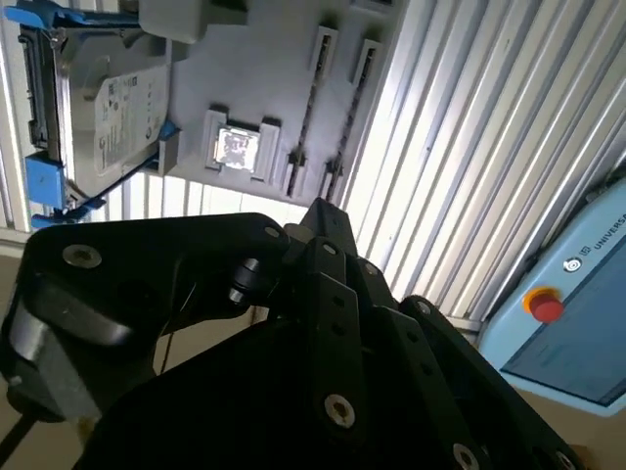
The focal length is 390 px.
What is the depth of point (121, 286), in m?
0.071
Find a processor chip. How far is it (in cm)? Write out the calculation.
Location: (238, 144)
Opposite edges: (217, 144), (257, 152)
Apparent span = sqrt((257 - 217)^2 + (152 - 144)^2) = 41 px
True span: about 3.6 cm
Distance from the camera = focal length * true span / apparent span = 390 * 3.6 / 41 = 34.2 cm
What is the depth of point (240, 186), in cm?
37.0
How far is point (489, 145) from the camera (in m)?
0.357
